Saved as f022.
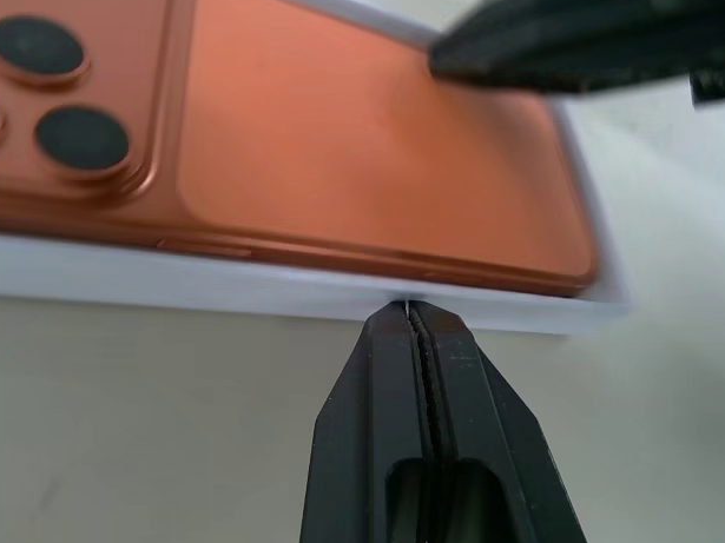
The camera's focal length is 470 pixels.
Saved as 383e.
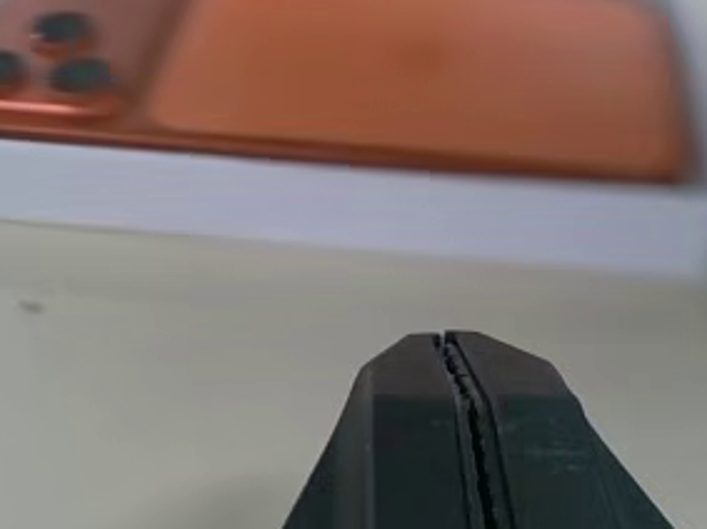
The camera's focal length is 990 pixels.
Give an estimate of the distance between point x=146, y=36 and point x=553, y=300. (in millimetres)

108 mm

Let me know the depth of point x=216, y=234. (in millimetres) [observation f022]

84 mm

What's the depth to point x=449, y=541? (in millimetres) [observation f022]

60 mm

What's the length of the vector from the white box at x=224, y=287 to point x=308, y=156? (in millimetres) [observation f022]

33 mm

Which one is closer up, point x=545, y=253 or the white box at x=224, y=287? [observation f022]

The white box at x=224, y=287

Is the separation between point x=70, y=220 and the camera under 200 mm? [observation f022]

Yes

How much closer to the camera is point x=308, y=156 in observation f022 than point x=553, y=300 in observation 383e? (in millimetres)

83 mm

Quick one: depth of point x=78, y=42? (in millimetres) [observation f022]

81 mm

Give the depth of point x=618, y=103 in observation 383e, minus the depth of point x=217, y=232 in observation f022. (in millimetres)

126 mm

